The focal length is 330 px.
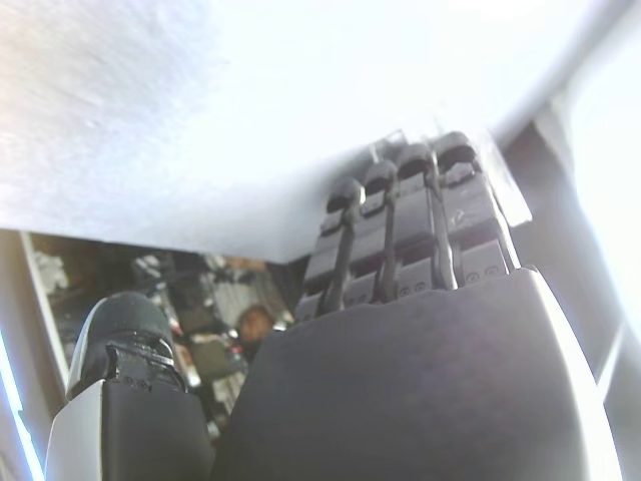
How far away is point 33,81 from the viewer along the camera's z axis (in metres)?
0.169

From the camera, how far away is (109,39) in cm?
16.5

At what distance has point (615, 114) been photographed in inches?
17.43

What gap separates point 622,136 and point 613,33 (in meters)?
0.136

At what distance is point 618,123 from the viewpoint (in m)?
0.445

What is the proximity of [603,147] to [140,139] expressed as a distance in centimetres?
59.7

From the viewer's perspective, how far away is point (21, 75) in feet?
0.535

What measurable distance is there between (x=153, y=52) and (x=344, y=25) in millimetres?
120

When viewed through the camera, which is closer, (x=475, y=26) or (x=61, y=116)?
(x=61, y=116)

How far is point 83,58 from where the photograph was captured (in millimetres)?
169

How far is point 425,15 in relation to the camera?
242mm

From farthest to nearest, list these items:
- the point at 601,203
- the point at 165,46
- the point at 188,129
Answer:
the point at 601,203
the point at 188,129
the point at 165,46

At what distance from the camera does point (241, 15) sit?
18.4 cm

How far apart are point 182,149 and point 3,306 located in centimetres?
46.1

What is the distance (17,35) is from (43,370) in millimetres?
524

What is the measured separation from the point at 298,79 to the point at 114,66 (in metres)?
0.122

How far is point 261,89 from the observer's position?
24.7 centimetres

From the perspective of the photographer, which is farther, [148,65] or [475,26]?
[475,26]

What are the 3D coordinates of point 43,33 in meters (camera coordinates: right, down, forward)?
(-0.140, -0.104, 0.149)

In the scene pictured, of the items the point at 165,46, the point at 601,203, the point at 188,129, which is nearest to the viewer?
the point at 165,46

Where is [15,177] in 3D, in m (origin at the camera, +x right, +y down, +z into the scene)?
(-0.231, -0.055, 0.227)

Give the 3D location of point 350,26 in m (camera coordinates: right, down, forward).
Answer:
(0.005, -0.156, 0.224)

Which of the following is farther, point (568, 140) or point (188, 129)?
point (568, 140)
